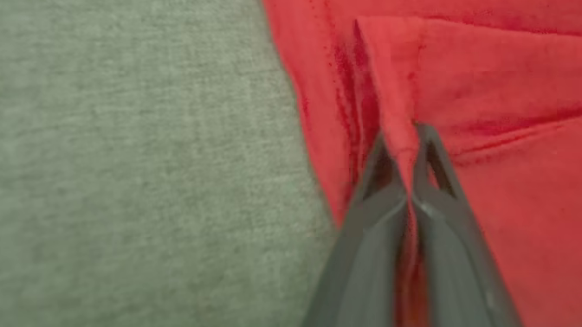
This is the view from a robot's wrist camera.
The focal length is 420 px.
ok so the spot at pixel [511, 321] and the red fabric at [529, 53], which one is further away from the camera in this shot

That would be the red fabric at [529, 53].

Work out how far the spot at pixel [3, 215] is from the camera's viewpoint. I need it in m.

Depth: 0.093 m.

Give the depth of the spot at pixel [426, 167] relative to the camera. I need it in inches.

Roughly 3.4 in from the viewpoint.

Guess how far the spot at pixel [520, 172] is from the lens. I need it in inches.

Maybe 3.9 in.

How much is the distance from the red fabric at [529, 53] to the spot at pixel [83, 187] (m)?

roughly 0.111 m

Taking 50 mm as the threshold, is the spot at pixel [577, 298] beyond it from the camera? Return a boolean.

true

